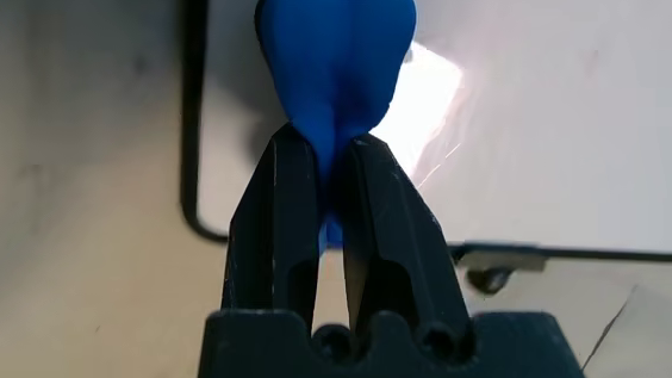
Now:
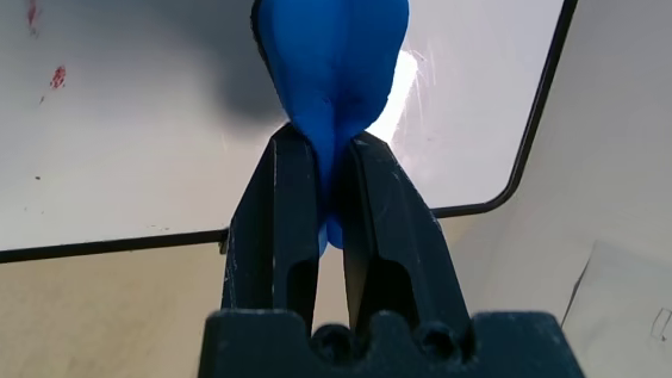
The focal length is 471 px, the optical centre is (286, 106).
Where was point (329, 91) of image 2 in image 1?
moved
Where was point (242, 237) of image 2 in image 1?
on the gripper
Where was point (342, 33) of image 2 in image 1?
moved
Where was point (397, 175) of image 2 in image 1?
on the gripper
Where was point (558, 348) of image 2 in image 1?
on the gripper
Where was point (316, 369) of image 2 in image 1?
on the gripper
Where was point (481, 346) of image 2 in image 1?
on the gripper
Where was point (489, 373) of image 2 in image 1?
on the gripper
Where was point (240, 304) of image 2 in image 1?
on the gripper
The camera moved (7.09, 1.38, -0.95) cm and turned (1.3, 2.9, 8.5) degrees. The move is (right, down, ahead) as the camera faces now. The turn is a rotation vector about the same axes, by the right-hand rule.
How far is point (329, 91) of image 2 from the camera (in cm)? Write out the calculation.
Match in image 1: it moved, so can't triangulate
Depth: about 10.8 cm
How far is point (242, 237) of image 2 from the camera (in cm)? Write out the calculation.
Match in image 1: it moves with the camera, so can't triangulate
Depth: about 8.4 cm
